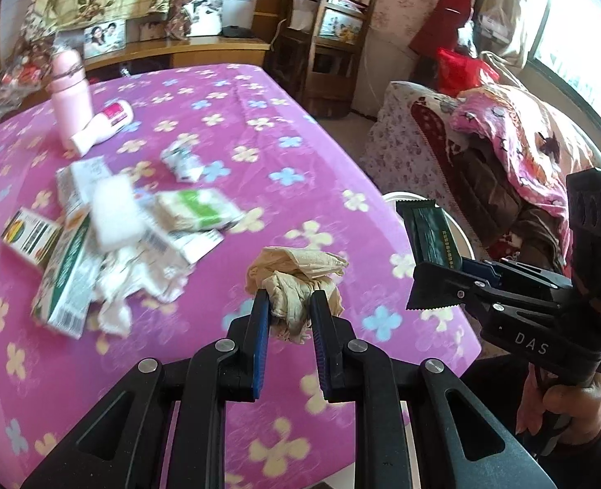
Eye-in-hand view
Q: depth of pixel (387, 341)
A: around 221mm
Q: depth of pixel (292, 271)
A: around 130mm
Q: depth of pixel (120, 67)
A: around 847mm
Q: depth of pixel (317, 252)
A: around 134mm
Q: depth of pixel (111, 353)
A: around 152mm
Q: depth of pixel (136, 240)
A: around 182mm
